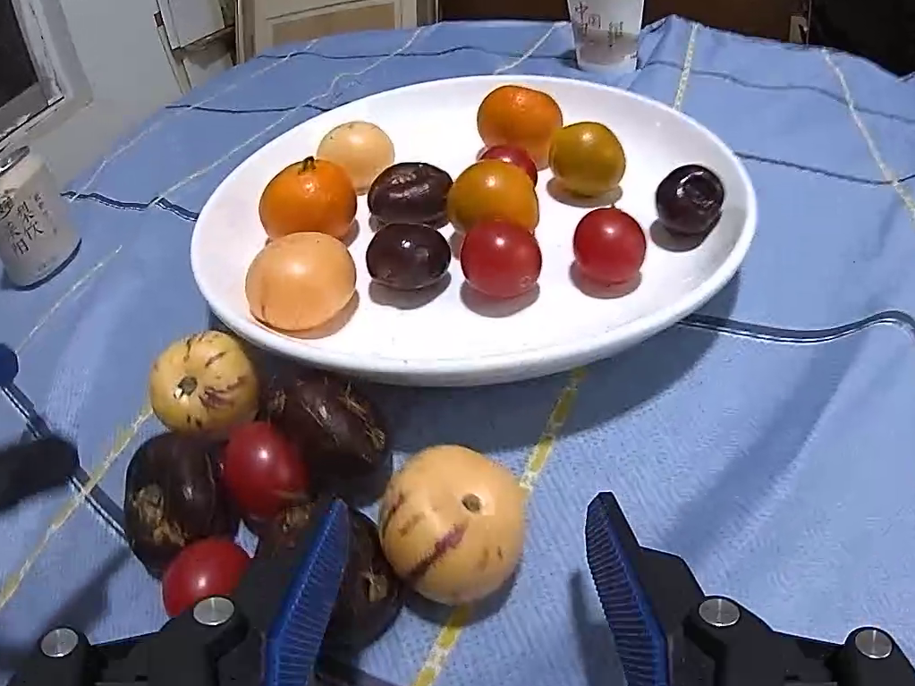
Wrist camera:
The red tomato seen at column 607, row 242 is roughly 3 cm across.
The real-world distance between the red tomato seen at column 607, row 242 and the white plate seen at column 433, row 343 is approximately 7 cm.
The camera is separated from the white plate seen at column 433, row 343 by 20 cm.
